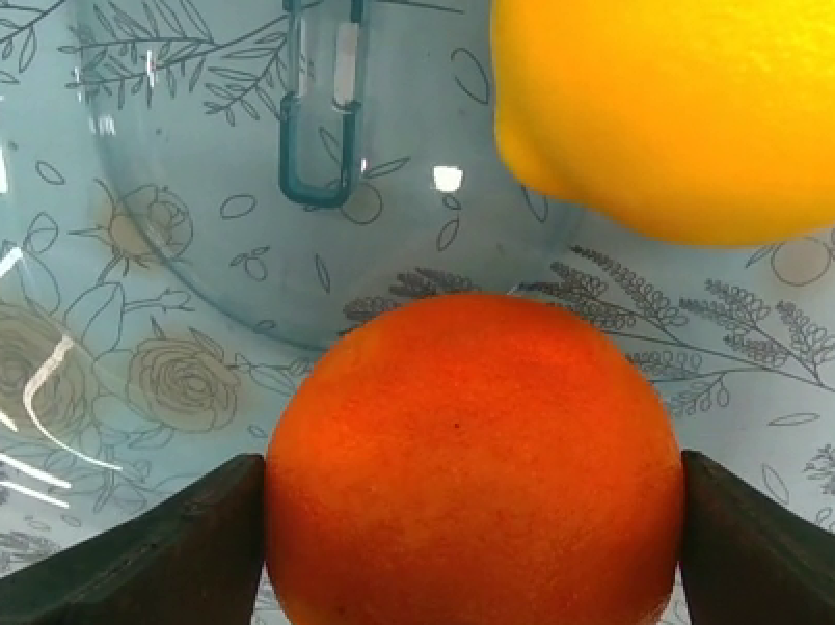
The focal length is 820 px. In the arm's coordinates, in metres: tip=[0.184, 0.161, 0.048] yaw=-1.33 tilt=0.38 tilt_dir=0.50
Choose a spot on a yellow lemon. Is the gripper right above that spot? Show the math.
Yellow lemon: pixel (744, 50)
Spot straight below the gripper: (472, 475)
Offset right in the picture ≈ 0.032 m
Offset up in the picture ≈ 0.078 m
Picture right, in the arm's axes = (cos(yaw), sin(yaw)) = (cos(-1.33), sin(-1.33)) = (0.238, -0.971)
Picture up, in the arm's axes = (-sin(yaw), cos(yaw)) = (0.971, 0.238)
Move = offset right · picture right + offset up · picture up = 0.032 · (0.238, -0.971) + 0.078 · (0.971, 0.238) = (0.083, -0.013) m
Goal = tip + move = (0.184, 0.161) + (0.083, -0.013) = (0.267, 0.148) m
Distance to move = √(0.083² + (-0.013)²) = 0.084 m
Lined up (within 0.02 m)? 0.084 ≥ 0.02, so no
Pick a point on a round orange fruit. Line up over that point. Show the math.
Round orange fruit: pixel (472, 497)
Spot straight below the gripper: (472, 475)
Offset right in the picture ≈ 0.004 m
Offset up in the picture ≈ 0.020 m, ignoring height (the point only appears below the landing spot because of the viewpoint)
Picture right, in the arm's axes = (cos(yaw), sin(yaw)) = (cos(-1.33), sin(-1.33)) = (0.238, -0.971)
Picture up, in the arm's axes = (-sin(yaw), cos(yaw)) = (0.971, 0.238)
Move = offset right · picture right + offset up · picture up = 0.004 · (0.238, -0.971) + 0.020 · (0.971, 0.238) = (0.020, 0.001) m
Goal = tip + move = (0.184, 0.161) + (0.020, 0.001) = (0.204, 0.162) m
Distance to move = √(0.020² + 0.001²) = 0.02002 m
Already lined up (within 0.02 m)? 0.02002 ≥ 0.02, so no
